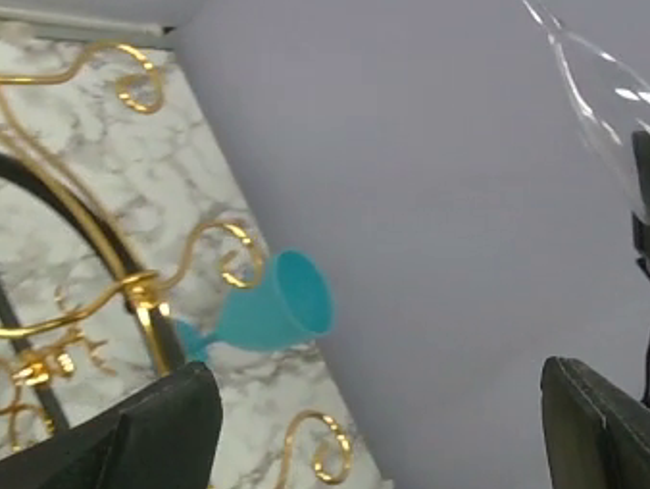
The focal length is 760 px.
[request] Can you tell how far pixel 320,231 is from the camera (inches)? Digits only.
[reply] 39.0
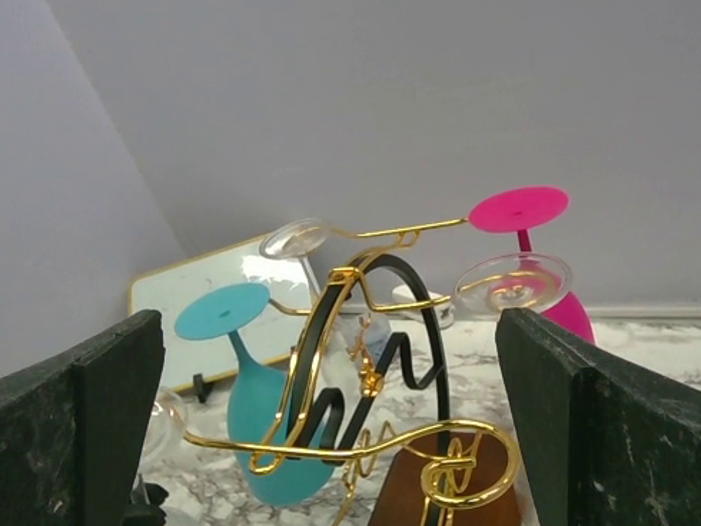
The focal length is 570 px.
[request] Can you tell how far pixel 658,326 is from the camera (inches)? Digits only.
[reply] 25.6
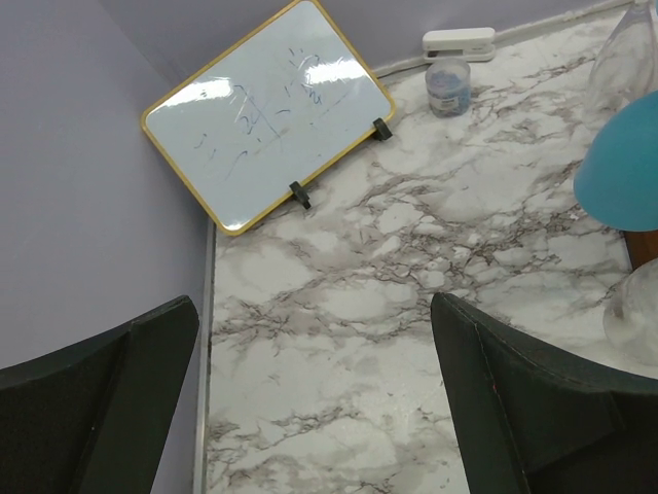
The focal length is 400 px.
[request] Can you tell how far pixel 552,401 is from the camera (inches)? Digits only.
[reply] 2.8
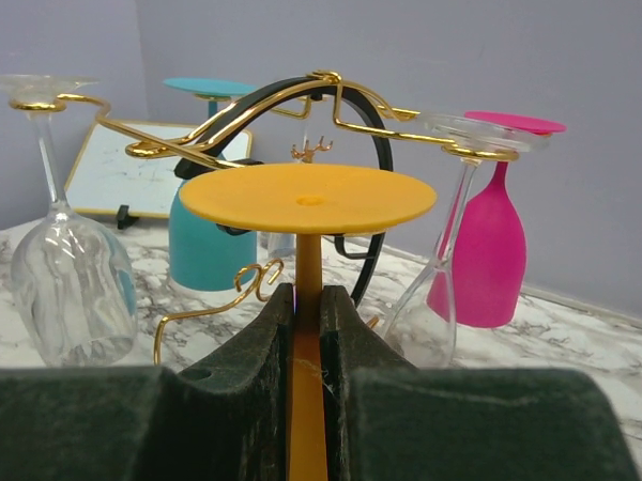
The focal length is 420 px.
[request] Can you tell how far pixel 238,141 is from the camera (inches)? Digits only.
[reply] 31.2
